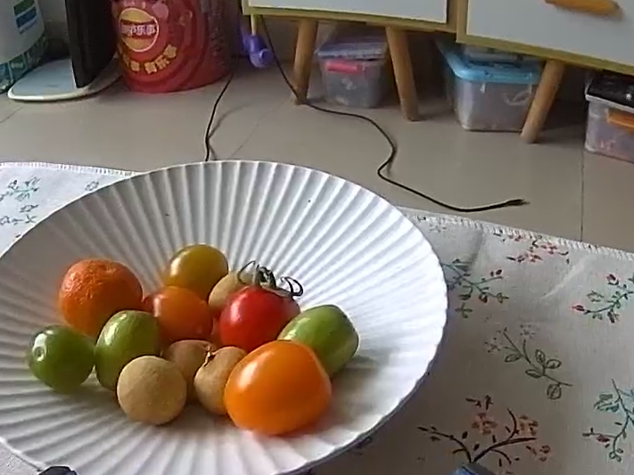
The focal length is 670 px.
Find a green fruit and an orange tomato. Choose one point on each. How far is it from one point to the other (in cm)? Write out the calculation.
Green fruit: at (323, 328), depth ≈ 24.4 cm
Orange tomato: at (184, 315), depth ≈ 27.9 cm
Difference in the image plane ≈ 5.6 cm
Depth difference = 27.9 − 24.4 = 3.5 cm
Total distance = √(difference in the image plane² + depth difference²) = √(5.6² + 3.5²) = 6.6 cm
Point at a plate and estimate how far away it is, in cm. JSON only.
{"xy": [358, 256], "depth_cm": 30.2}
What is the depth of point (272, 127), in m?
1.148
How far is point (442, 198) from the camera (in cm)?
96.2
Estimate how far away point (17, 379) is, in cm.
25.3
